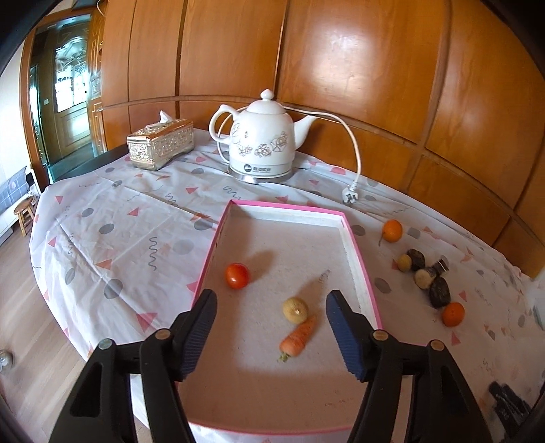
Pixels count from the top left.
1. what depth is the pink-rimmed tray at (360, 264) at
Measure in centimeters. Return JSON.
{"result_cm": 24.8}
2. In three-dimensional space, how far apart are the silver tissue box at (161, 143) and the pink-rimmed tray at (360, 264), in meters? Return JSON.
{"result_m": 0.506}
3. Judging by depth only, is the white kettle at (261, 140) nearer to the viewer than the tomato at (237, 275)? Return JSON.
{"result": false}
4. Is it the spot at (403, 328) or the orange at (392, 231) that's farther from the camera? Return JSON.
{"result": "orange at (392, 231)"}
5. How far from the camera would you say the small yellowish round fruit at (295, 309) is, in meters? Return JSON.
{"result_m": 0.197}
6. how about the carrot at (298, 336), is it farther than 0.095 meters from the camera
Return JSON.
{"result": true}
